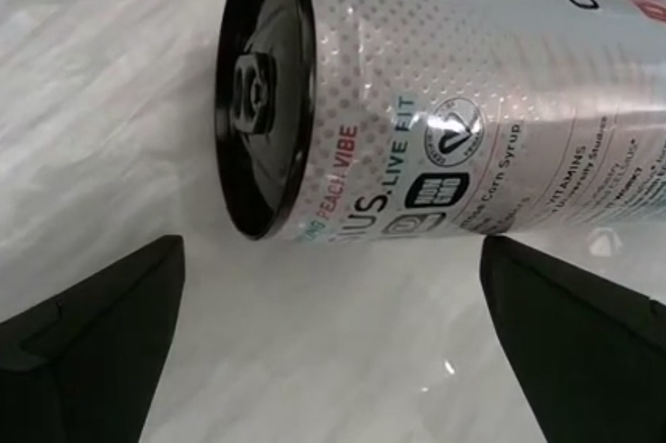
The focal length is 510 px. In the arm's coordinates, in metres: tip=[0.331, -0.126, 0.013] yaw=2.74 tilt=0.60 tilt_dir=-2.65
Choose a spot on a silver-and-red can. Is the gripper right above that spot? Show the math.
Silver-and-red can: at (481, 103)
Spot straight below the gripper: (291, 250)
Error right in the image ≈ 0.010 m
Error up in the image ≈ 0.027 m
Image right, in the arm's axes = (cos(yaw), sin(yaw)) = (cos(2.74), sin(2.74)) = (-0.920, 0.391)
Image up, in the arm's axes = (-sin(yaw), cos(yaw)) = (-0.391, -0.920)
Move = error right · image right + error up · image up = 0.010 · (-0.920, 0.391) + 0.027 · (-0.391, -0.920) = (-0.020, -0.021) m
Target = tip + move = (0.331, -0.126) + (-0.020, -0.021) = (0.311, -0.147) m
Distance to move = √((-0.020)² + (-0.021)²) = 0.029 m
Lined up (within 0.02 m)? 0.029 ≥ 0.02, so no
